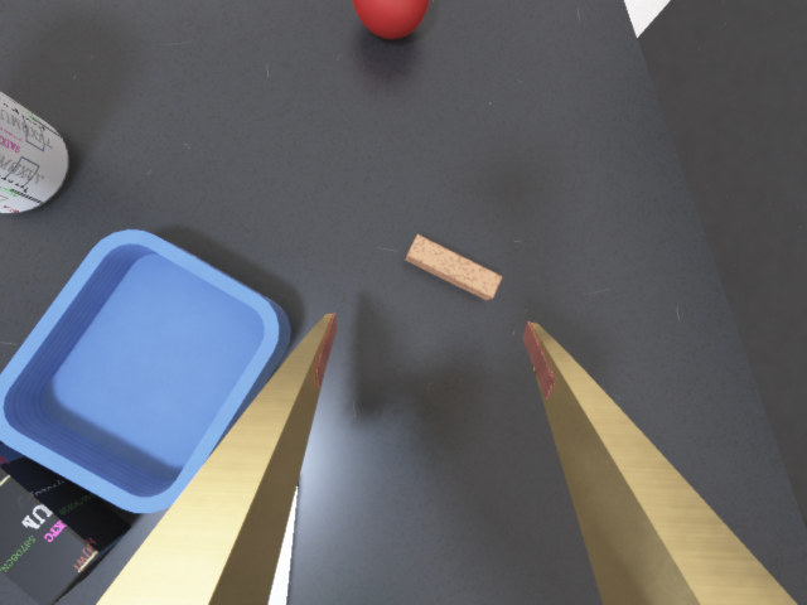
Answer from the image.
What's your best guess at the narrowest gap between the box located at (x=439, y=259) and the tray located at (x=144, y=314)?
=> ~2.8 inches
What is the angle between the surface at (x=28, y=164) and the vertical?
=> ~0 degrees
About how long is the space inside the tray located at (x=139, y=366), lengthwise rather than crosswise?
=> ~3.7 inches
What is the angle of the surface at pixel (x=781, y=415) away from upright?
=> ~0 degrees
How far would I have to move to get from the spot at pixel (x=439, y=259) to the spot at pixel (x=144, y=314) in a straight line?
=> ~6.0 inches
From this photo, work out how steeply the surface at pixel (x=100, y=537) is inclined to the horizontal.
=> ~90 degrees
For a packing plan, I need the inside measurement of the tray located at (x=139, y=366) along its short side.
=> ~3.2 inches
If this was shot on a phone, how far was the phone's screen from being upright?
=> ~82 degrees
